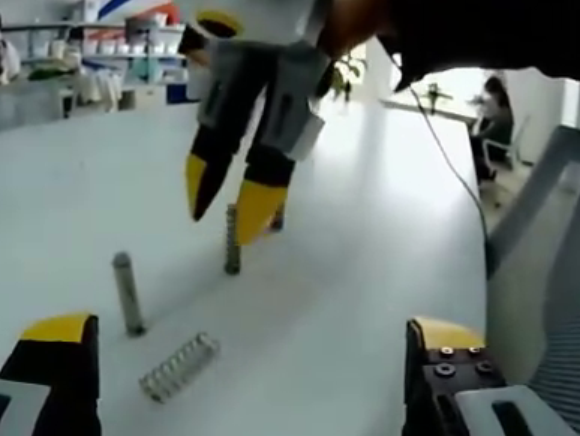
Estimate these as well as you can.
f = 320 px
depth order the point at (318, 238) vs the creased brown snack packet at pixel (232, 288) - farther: creased brown snack packet not visible
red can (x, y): no red can in this image
